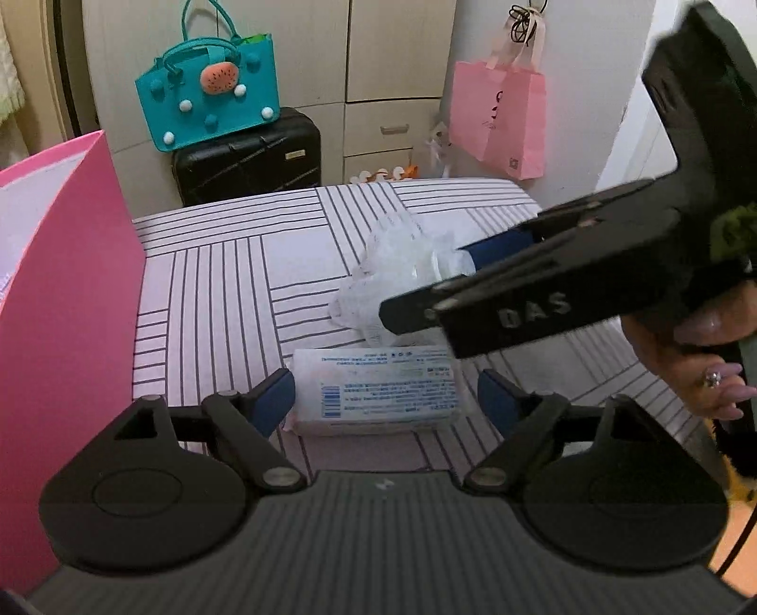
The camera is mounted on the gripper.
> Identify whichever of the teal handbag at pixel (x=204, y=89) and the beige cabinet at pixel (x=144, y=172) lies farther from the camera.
the beige cabinet
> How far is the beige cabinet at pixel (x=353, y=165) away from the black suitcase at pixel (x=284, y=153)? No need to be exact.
408 mm
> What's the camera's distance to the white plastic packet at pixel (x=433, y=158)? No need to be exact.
1082 mm
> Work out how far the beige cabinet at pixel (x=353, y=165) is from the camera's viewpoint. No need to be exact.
1115 mm
